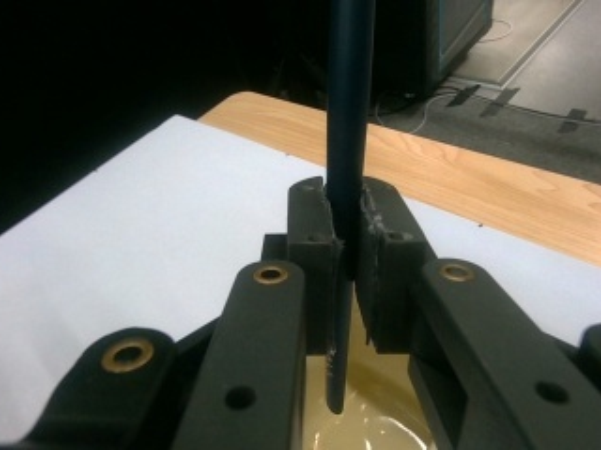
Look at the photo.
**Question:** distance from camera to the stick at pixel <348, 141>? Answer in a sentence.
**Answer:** Its depth is about 0.091 meters.

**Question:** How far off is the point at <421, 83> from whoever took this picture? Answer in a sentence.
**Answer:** I'd estimate 1.539 meters.

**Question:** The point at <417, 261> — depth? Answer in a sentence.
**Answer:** The point at <417, 261> sits about 0.080 meters away.

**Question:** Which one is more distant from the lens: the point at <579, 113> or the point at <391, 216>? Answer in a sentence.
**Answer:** The point at <579, 113> sits farther back.

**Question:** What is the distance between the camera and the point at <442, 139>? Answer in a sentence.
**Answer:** That's 1.457 meters.

